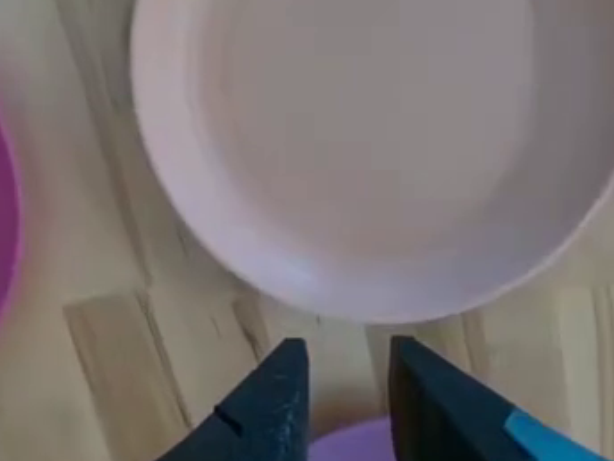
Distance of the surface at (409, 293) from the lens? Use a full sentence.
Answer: The camera is separated from the surface at (409, 293) by 25.9cm.
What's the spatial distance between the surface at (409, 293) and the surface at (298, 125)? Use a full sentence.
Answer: The 3D distance between the surface at (409, 293) and the surface at (298, 125) comes to 8.8cm.
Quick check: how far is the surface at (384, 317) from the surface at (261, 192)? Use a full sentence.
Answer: Measured in 3D, the distance from the surface at (384, 317) to the surface at (261, 192) is 7.7cm.
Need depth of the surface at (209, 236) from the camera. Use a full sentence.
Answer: The surface at (209, 236) lies at roughly 24.4cm from the camera.
